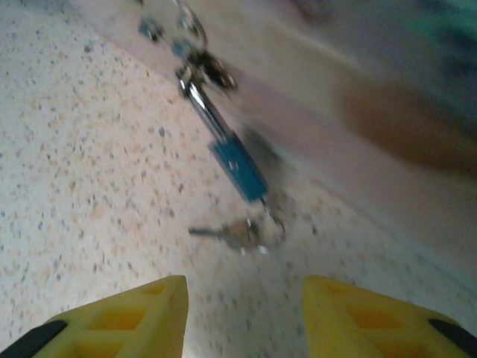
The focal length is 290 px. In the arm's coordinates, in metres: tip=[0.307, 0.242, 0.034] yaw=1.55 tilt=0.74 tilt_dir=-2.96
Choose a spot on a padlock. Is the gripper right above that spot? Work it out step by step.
Padlock: at (238, 170)
Going straight down, the gripper lands at: (254, 284)
Error right in the image ~ -0.001 m
Error up in the image ~ 0.039 m
Image right, in the arm's axes = (cos(yaw), sin(yaw)) = (cos(1.55), sin(1.55)) = (0.021, 1.000)
Image up, in the arm's axes = (-sin(yaw), cos(yaw)) = (-1.000, 0.021)
Move = error right * image right + error up * image up = -0.001 * (0.021, 1.000) + 0.039 * (-1.000, 0.021) = (-0.039, 0.000) m
New position = tip + move = (0.307, 0.242) + (-0.039, 0.000) = (0.268, 0.242) m
Distance to move = sqrt((-0.039)**2 + 0.000**2) = 0.039 m
Lined up (within 0.02 m)? 0.039 >= 0.02, so no
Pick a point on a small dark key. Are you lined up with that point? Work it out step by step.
Small dark key: at (224, 233)
Going straight down, the gripper lands at: (254, 284)
Error right in the image ~ -0.012 m
Error up in the image ~ 0.021 m
Image right, in the arm's axes = (cos(yaw), sin(yaw)) = (cos(1.55), sin(1.55)) = (0.021, 1.000)
Image up, in the arm's axes = (-sin(yaw), cos(yaw)) = (-1.000, 0.021)
Move = error right * image right + error up * image up = -0.012 * (0.021, 1.000) + 0.021 * (-1.000, 0.021) = (-0.021, -0.012) m
New position = tip + move = (0.307, 0.242) + (-0.021, -0.012) = (0.286, 0.230) m
Distance to move = sqrt((-0.021)**2 + (-0.012)**2) = 0.024 m
Lined up (within 0.02 m)? 0.024 >= 0.02, so no
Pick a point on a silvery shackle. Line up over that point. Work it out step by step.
Silvery shackle: at (200, 98)
Going straight down, the gripper lands at: (254, 284)
Error right in the image ~ -0.007 m
Error up in the image ~ 0.053 m
Image right, in the arm's axes = (cos(yaw), sin(yaw)) = (cos(1.55), sin(1.55)) = (0.021, 1.000)
Image up, in the arm's axes = (-sin(yaw), cos(yaw)) = (-1.000, 0.021)
Move = error right * image right + error up * image up = -0.007 * (0.021, 1.000) + 0.053 * (-1.000, 0.021) = (-0.053, -0.006) m
New position = tip + move = (0.307, 0.242) + (-0.053, -0.006) = (0.254, 0.236) m
Distance to move = sqrt((-0.053)**2 + (-0.006)**2) = 0.053 m
Already lined up (within 0.02 m)? 0.053 >= 0.02, so no
